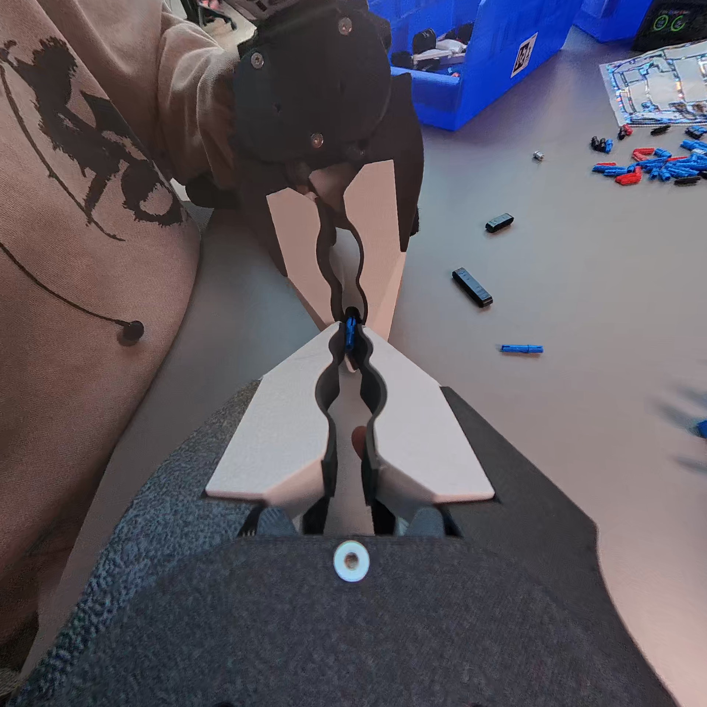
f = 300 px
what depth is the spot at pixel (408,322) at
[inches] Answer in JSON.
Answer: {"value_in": 8.7}
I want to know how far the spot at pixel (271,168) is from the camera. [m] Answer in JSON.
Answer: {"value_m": 0.145}
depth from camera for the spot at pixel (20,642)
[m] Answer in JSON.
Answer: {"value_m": 0.183}
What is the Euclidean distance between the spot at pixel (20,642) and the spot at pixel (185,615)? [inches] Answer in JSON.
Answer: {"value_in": 10.5}
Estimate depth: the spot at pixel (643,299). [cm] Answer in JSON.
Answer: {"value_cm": 20.4}
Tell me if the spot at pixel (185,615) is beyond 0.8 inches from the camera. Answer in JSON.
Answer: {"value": true}
